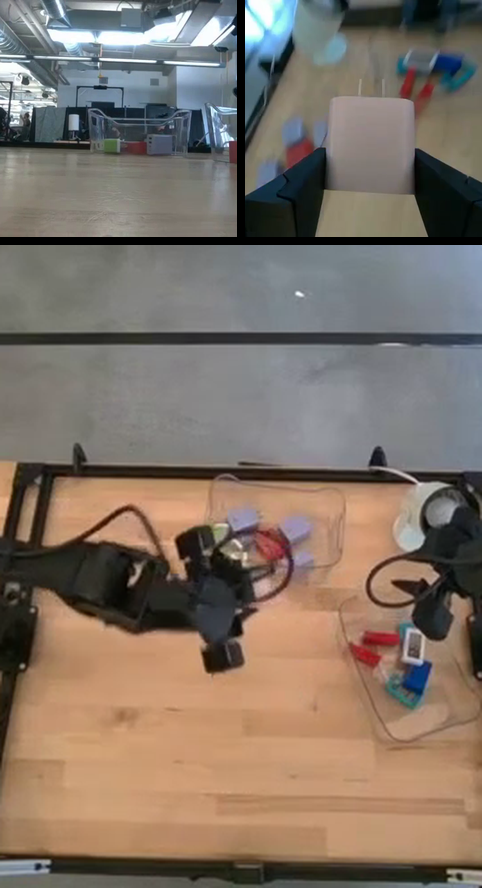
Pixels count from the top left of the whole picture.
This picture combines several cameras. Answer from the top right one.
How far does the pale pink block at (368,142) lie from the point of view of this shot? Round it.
I'd say 10 cm.
